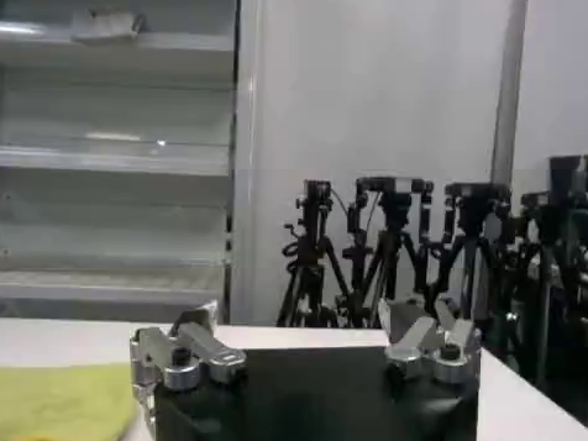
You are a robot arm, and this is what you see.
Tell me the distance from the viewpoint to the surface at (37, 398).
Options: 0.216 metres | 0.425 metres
0.425 metres
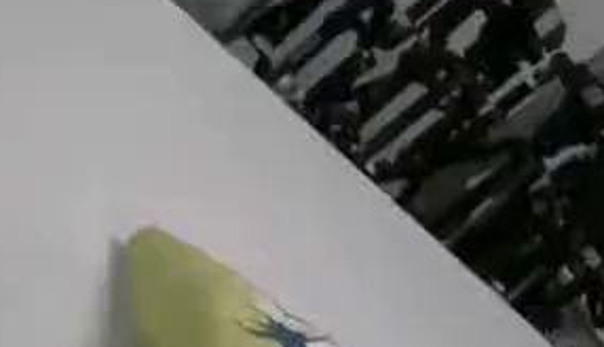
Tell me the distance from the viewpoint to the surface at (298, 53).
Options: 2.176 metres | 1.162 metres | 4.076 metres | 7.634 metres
1.162 metres
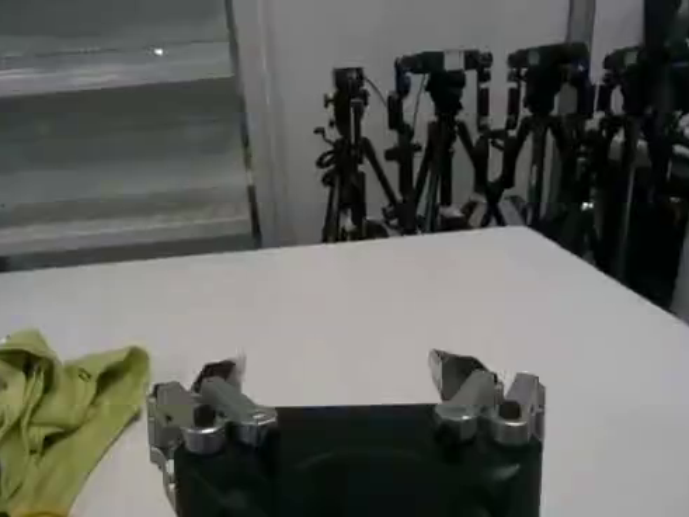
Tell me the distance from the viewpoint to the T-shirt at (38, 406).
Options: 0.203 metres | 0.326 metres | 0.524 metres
0.326 metres
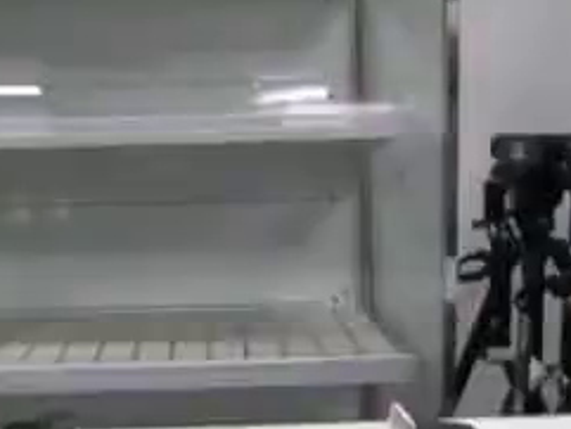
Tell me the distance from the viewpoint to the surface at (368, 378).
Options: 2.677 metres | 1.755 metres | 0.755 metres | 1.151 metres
1.151 metres
